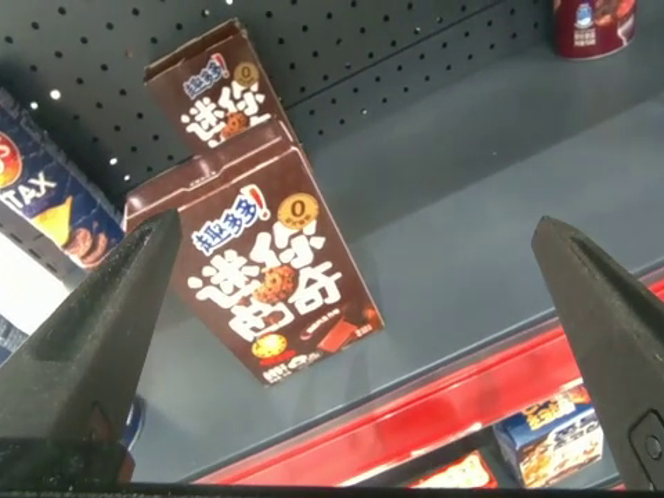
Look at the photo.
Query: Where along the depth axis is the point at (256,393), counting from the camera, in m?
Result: 0.316 m
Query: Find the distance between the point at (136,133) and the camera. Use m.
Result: 0.430 m
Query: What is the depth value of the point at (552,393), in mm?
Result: 287 mm
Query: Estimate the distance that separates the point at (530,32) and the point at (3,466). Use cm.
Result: 55.1 cm
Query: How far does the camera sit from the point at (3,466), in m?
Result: 0.060 m
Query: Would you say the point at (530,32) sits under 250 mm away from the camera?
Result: no
